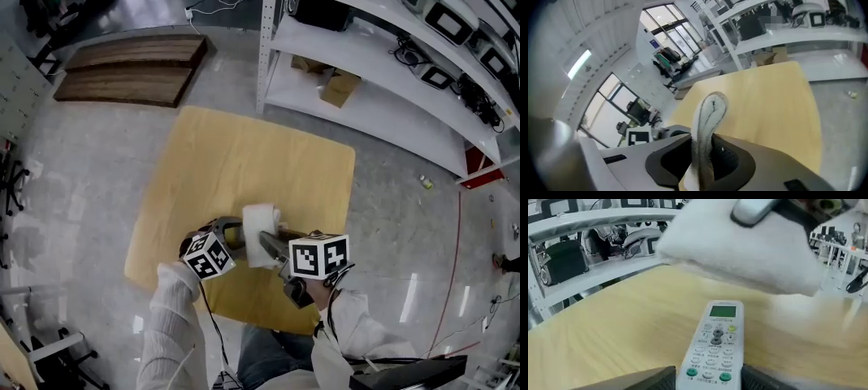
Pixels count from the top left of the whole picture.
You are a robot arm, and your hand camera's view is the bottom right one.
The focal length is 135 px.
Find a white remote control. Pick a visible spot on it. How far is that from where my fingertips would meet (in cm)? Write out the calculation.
Where the fingertips would meet: at (716, 364), depth: about 11.0 cm
White remote control: at (711, 353), depth: about 10.2 cm
Forward = object depth - fingertip depth = 10.2 - 11.0 = -0.8 cm
Right of the fingertips: about -0.4 cm
Down from the fingertips: about -1.3 cm
Total distance = sqrt(forward^2 + right^2 + down^2) = sqrt((-0.8)^2 + (-0.4)^2 + (-1.3)^2) = 1.6 cm
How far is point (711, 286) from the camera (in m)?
0.277
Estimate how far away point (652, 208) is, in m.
0.834
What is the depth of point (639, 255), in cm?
109.6
